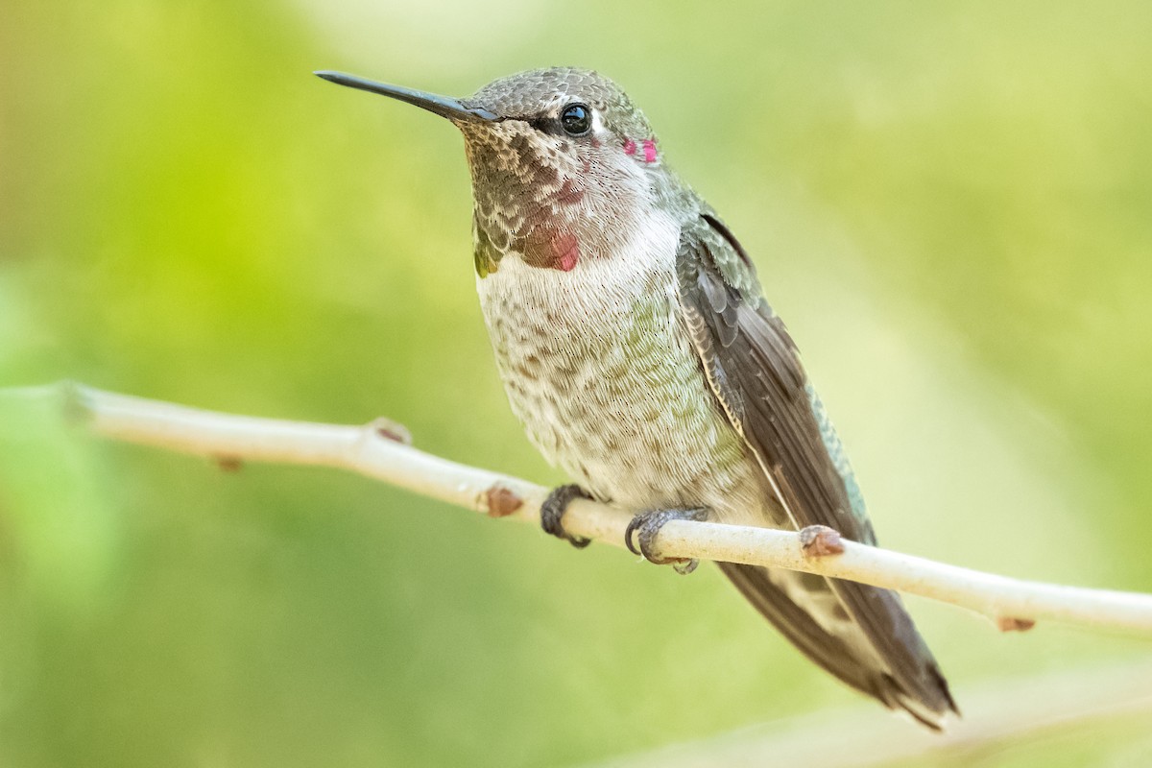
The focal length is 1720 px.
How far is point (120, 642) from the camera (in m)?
0.20
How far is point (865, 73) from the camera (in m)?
0.25
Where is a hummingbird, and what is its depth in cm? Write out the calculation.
Position in the image: (661, 358)
Endpoints: (477, 91), (933, 727)
Span in pixels = √((933 − 477)² + (727 − 91)²) = 783 px
Real span ≈ 8.0 cm
Depth = focal length × real span / span in pixels = 1720 × 8.0 / 783 = 17.6 cm
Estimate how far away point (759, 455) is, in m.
0.18
